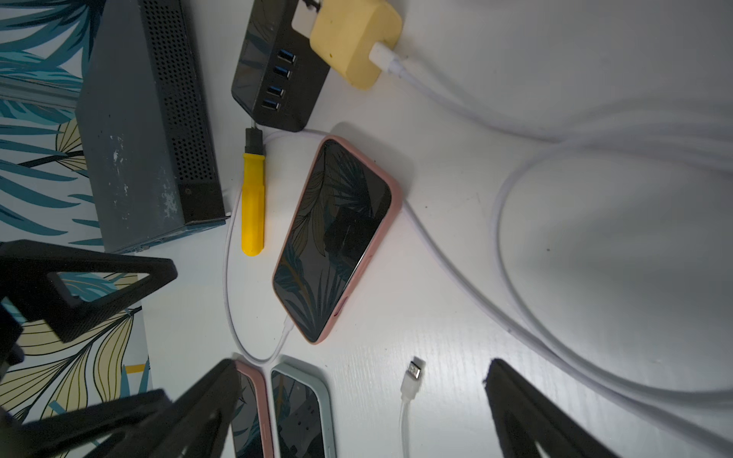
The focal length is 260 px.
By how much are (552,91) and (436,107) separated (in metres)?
0.054

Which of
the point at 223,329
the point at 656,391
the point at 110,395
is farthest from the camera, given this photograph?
the point at 110,395

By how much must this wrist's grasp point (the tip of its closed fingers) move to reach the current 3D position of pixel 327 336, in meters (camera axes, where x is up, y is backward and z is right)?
(-0.035, -0.120, -0.029)

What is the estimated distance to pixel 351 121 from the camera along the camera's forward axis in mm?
187

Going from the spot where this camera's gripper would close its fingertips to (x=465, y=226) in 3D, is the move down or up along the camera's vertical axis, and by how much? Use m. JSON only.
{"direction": "up", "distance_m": 0.050}

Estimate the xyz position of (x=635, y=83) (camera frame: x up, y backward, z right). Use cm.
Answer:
(5.3, -10.2, 10.9)

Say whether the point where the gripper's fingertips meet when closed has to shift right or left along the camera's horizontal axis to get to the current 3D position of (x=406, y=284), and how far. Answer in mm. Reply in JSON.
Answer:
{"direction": "right", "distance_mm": 29}

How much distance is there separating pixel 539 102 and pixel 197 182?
31.8 cm

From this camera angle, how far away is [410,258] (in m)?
0.167

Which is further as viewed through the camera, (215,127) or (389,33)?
(215,127)

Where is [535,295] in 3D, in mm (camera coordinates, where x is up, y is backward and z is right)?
(-32, -127, 86)

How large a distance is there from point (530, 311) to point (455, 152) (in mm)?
87

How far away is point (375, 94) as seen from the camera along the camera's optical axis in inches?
6.82

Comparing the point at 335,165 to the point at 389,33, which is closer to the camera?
the point at 389,33

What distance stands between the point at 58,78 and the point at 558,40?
0.831m

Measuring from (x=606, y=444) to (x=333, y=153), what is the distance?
0.664 feet

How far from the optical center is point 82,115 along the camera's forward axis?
0.496m

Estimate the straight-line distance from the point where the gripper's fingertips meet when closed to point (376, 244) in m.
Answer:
0.086

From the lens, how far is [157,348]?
0.522m

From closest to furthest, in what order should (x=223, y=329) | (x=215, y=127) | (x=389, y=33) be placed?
1. (x=389, y=33)
2. (x=215, y=127)
3. (x=223, y=329)

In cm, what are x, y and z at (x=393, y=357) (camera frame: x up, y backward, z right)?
(-8.7, -18.2, 2.2)

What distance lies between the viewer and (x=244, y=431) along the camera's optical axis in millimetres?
301

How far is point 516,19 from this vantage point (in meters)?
0.124

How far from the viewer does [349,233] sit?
0.593 feet

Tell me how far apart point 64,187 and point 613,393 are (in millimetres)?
878

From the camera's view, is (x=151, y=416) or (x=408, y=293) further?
(x=408, y=293)

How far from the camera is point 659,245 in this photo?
0.101 m
